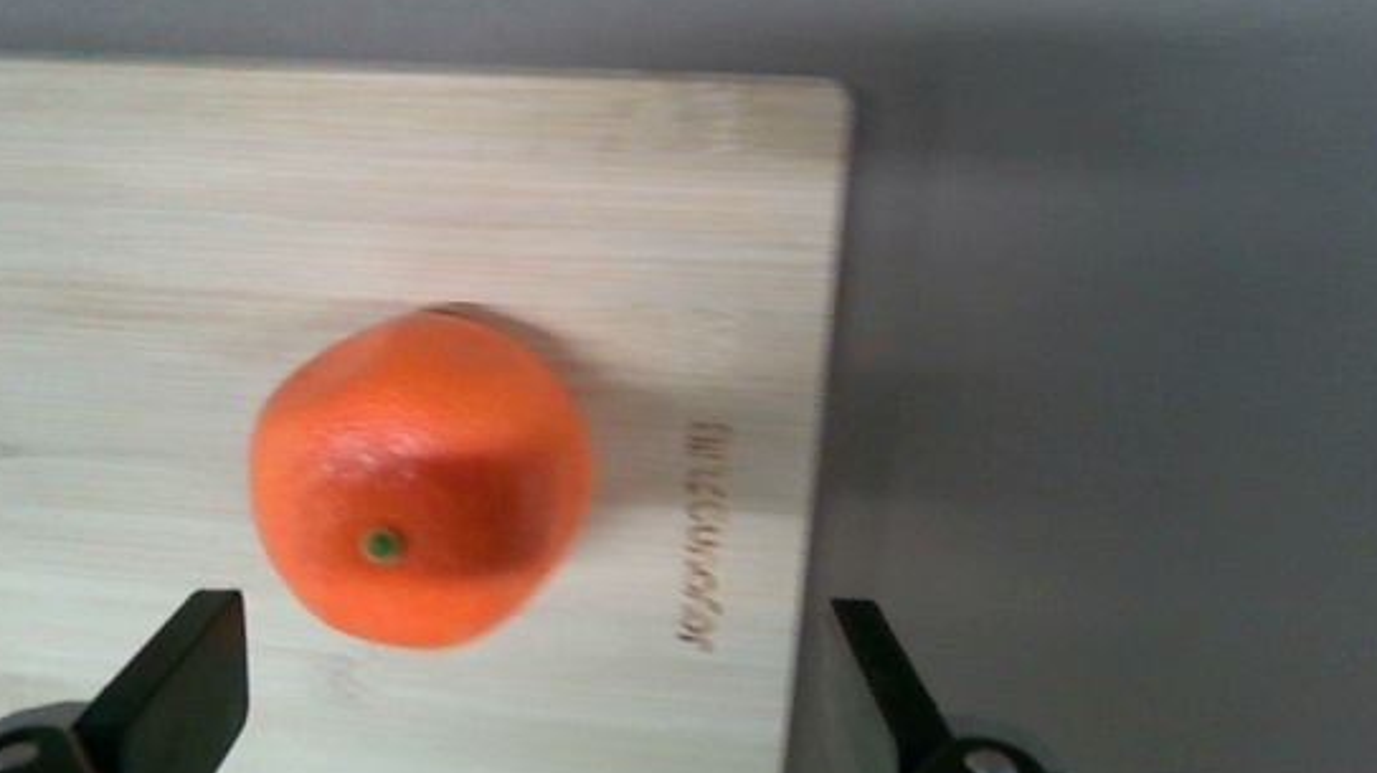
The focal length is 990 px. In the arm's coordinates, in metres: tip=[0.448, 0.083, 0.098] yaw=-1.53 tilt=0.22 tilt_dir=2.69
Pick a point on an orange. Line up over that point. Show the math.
Orange: at (419, 475)
Spot straight below the gripper: (583, 472)
Gap right in the picture ≈ -0.031 m
Gap up in the picture ≈ 0.012 m
Picture right, in the arm's axes = (cos(yaw), sin(yaw)) = (cos(-1.53), sin(-1.53)) = (0.041, -0.999)
Picture up, in the arm's axes = (-sin(yaw), cos(yaw)) = (0.999, 0.041)
Move = gap right · picture right + gap up · picture up = -0.031 · (0.041, -0.999) + 0.012 · (0.999, 0.041) = (0.011, 0.031) m
Target = tip + move = (0.448, 0.083) + (0.011, 0.031) = (0.459, 0.114) m
Distance to move = √(0.011² + 0.031²) = 0.033 m
Already lined up (within 0.02 m)? 0.033 ≥ 0.02, so no
